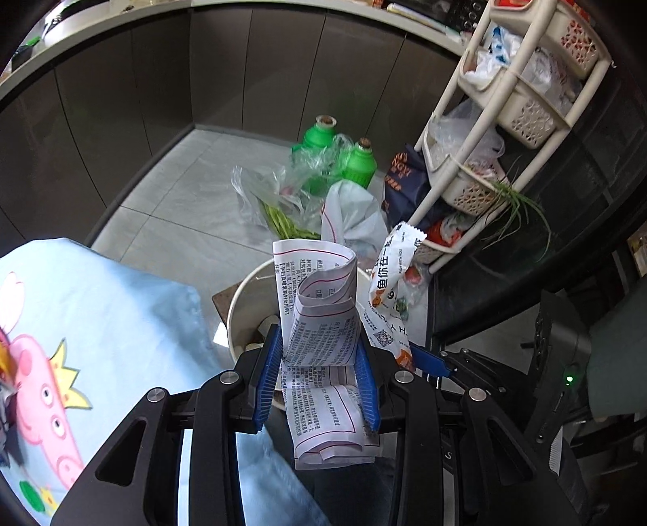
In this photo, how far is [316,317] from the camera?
0.09 metres

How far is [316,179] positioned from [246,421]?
73.3 cm

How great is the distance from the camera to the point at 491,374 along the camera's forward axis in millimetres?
153

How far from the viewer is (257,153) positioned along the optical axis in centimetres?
108.2

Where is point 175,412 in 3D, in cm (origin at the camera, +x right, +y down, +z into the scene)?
(-4.7, 4.6, 6.3)

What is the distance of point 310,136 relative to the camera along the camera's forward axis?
0.75 m

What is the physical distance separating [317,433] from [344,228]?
706 millimetres

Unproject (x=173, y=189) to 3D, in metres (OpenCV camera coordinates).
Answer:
(-0.613, -0.348, 0.887)

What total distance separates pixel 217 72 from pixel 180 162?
473mm

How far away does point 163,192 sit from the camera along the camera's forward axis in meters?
0.87

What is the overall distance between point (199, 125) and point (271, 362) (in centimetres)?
144.3

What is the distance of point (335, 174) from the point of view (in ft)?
2.33

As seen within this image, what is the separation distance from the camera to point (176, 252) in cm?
76.8

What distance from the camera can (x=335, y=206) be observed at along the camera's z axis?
71.3 centimetres

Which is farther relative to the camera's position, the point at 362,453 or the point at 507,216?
the point at 507,216

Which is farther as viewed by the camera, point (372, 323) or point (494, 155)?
point (494, 155)

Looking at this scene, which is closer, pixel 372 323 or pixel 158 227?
pixel 372 323
